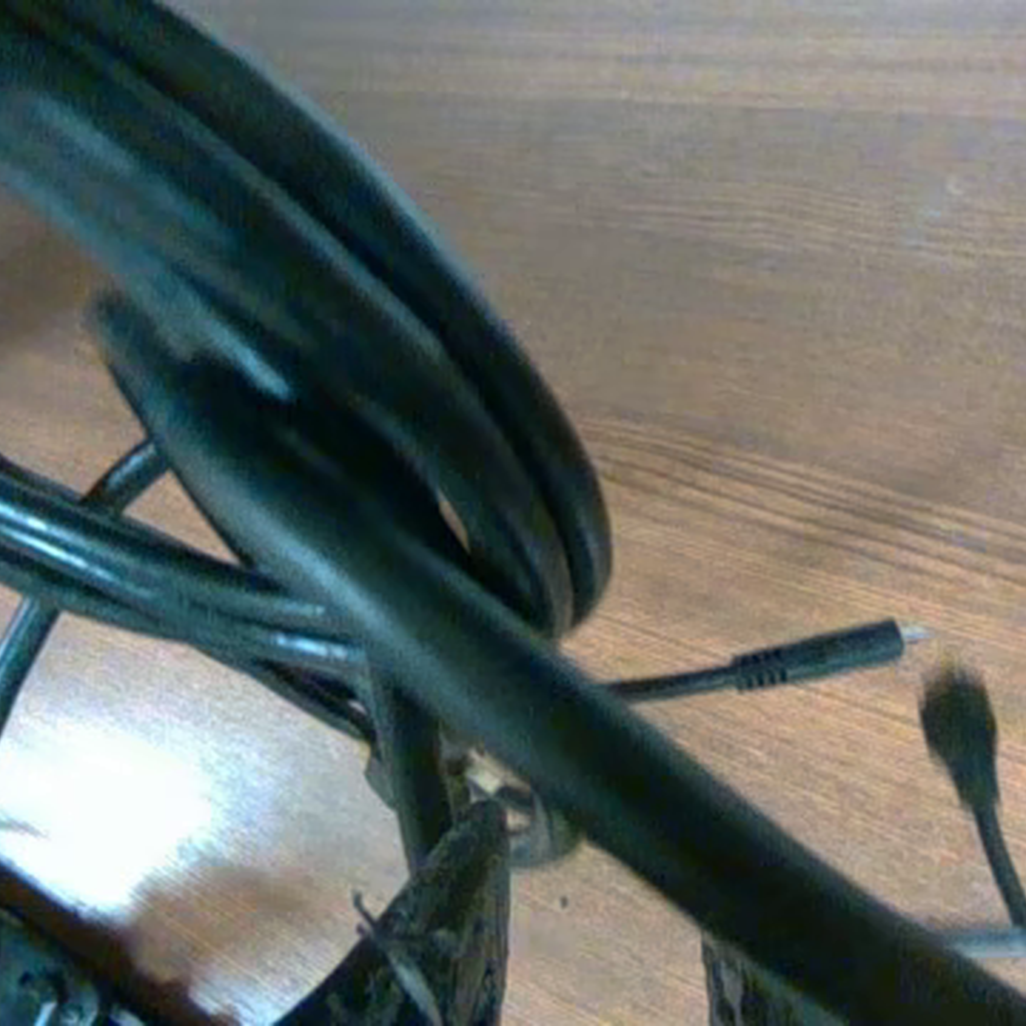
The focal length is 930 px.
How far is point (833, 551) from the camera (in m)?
0.440
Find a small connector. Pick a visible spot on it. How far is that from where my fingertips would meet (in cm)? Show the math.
Where the fingertips would meet: at (611, 852), depth ≈ 9.5 cm
Small connector: at (953, 708), depth ≈ 39.4 cm
Ahead = object depth − fingertip depth = 39.4 − 9.5 = 29.9 cm
Right of the fingertips ≈ 14.5 cm
Down from the fingertips ≈ 4.9 cm
Straight-line distance = √(ahead² + right² + down²) = √(29.9² + 14.5² + 4.9²) = 33.6 cm
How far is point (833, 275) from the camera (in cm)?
50.6
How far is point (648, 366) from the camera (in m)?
0.519
